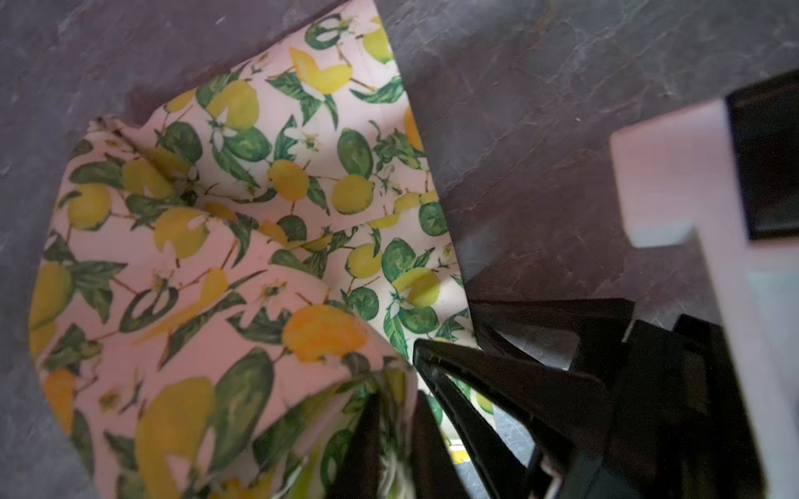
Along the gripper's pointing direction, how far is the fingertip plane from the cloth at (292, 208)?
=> Approx. 90 mm
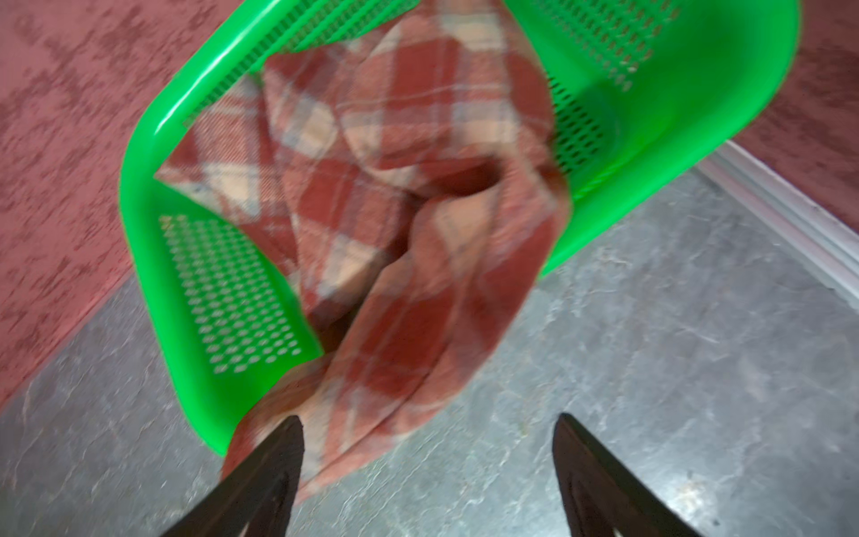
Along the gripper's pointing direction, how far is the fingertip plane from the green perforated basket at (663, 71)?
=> Approx. 148 mm
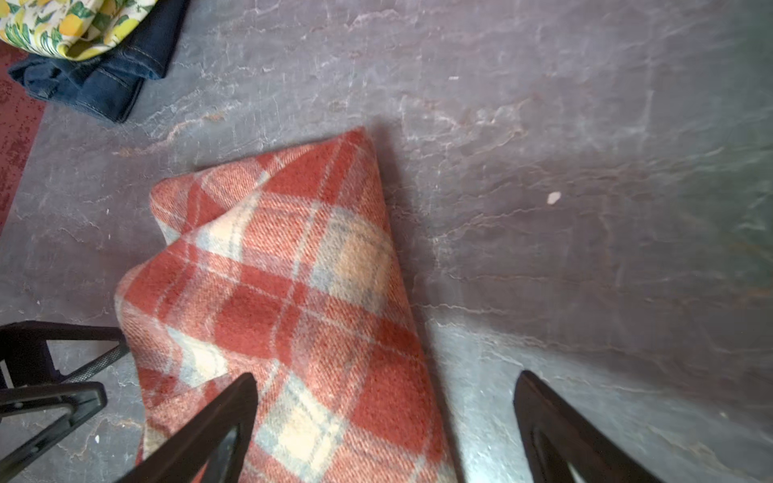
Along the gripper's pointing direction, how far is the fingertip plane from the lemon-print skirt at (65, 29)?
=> Approx. 229 mm
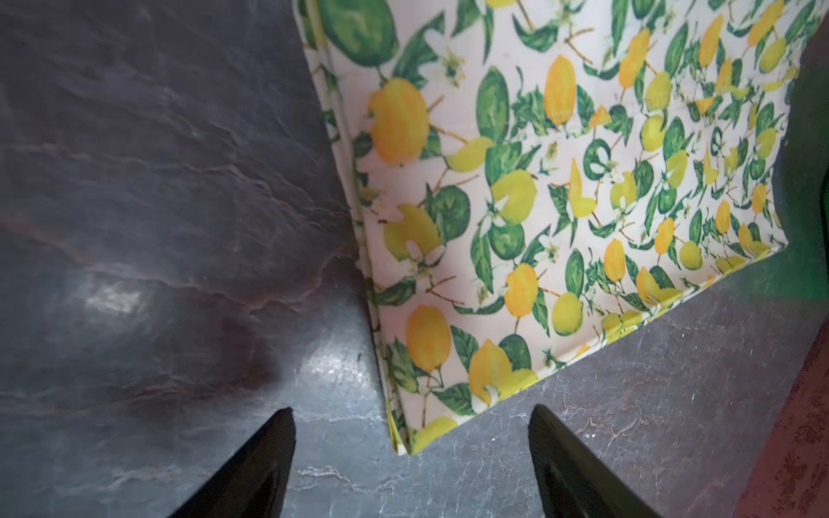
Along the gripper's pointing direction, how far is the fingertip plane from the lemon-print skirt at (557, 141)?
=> Approx. 74 mm
